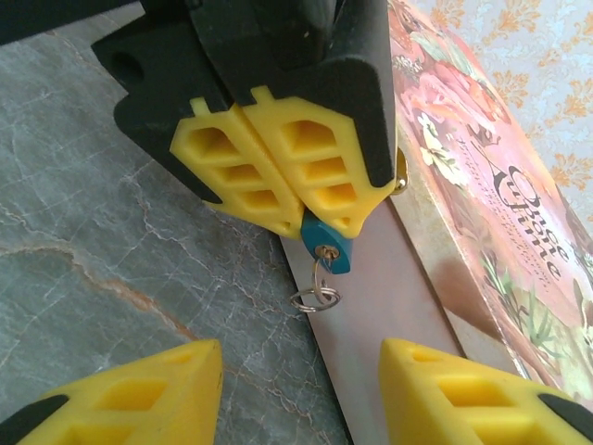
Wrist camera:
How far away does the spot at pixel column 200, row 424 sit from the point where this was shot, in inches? around 3.0in
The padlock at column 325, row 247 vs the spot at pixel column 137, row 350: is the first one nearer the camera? yes
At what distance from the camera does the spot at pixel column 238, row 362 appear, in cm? around 15.4cm
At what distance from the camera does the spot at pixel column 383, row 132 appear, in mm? around 67mm
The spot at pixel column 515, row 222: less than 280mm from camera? yes
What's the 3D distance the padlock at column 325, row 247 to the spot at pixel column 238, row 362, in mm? around 77mm
